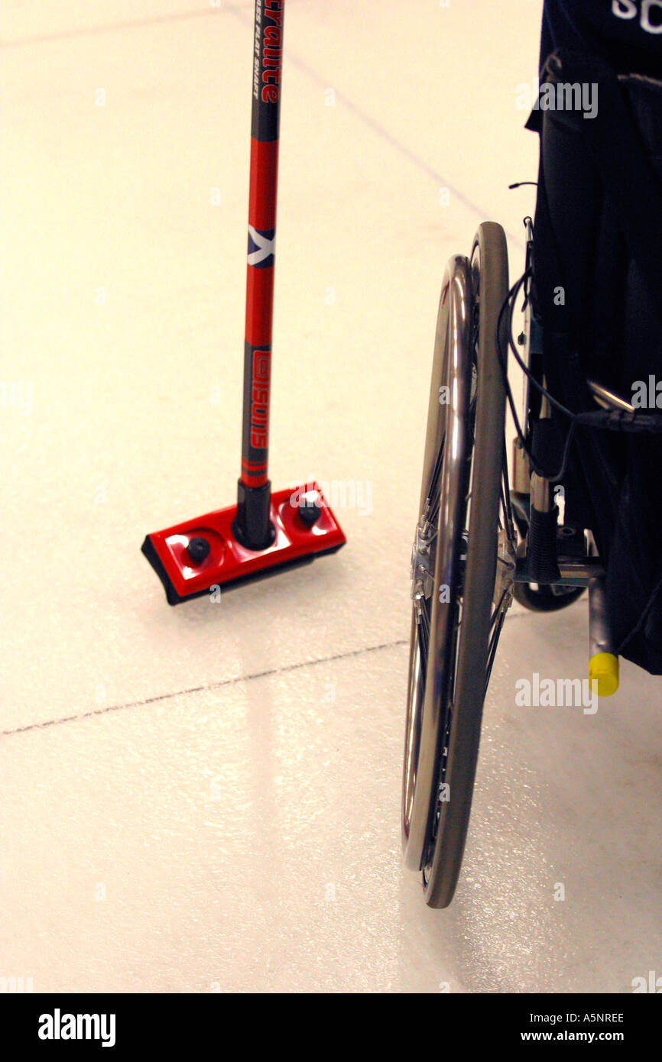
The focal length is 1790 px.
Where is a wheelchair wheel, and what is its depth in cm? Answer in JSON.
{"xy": [455, 568], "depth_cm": 153.3}
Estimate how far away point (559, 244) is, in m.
1.560
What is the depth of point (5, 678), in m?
2.054
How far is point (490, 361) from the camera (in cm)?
150.4
